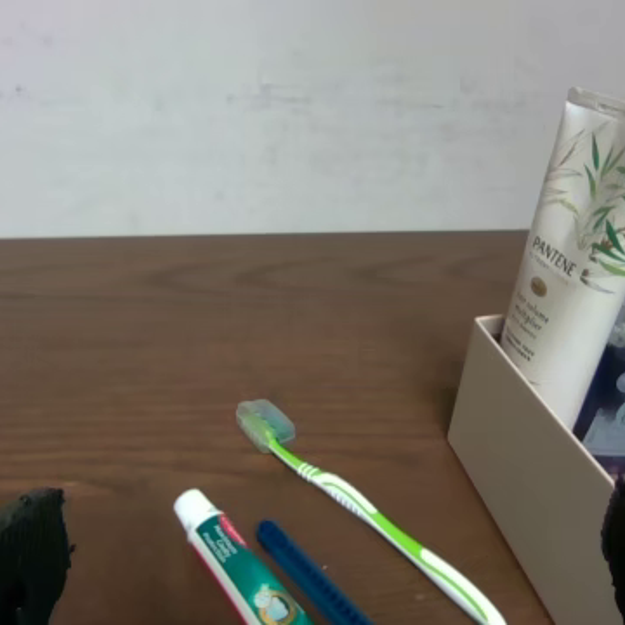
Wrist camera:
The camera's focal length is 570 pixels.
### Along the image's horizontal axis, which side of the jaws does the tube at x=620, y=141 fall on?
right

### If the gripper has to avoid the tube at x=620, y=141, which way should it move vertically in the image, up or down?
down

